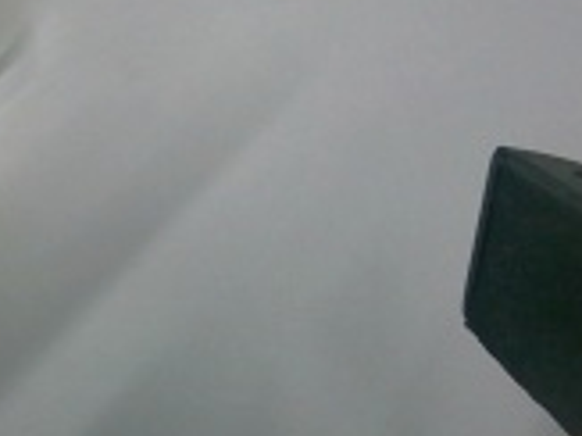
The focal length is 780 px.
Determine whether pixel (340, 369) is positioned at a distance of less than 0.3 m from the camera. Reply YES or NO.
YES
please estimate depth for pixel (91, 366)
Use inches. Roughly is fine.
The camera is 5 in from pixel (91, 366).
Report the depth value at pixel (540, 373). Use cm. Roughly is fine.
10 cm from the camera.
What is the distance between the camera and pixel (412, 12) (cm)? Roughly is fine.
I'd say 20 cm.
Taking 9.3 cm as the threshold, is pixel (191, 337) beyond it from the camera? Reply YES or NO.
YES
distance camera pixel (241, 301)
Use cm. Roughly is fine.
It's 15 cm away.
